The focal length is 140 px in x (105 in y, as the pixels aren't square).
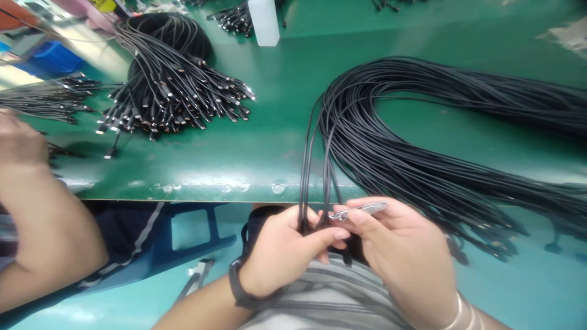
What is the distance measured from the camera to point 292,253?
135 mm

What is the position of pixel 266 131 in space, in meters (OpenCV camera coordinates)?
(-0.043, -0.087, 0.284)

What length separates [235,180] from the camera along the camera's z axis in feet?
0.785

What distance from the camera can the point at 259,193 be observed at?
225 mm

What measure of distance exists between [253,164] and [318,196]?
128mm

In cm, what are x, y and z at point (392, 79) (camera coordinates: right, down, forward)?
(20.5, -22.2, 28.2)

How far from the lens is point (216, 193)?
9.20 inches

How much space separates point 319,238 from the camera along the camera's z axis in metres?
0.142

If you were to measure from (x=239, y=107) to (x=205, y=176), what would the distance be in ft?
0.632

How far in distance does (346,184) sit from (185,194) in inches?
10.19

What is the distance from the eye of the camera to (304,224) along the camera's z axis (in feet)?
0.524

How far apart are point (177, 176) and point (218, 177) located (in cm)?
7.7

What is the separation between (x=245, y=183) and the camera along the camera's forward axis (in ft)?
0.771

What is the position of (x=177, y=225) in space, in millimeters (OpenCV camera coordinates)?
(-757, 563, 992)

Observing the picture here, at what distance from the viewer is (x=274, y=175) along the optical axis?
9.33 inches

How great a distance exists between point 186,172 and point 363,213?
0.278m

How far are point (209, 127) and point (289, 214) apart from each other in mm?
271

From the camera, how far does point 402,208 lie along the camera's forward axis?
13.5cm
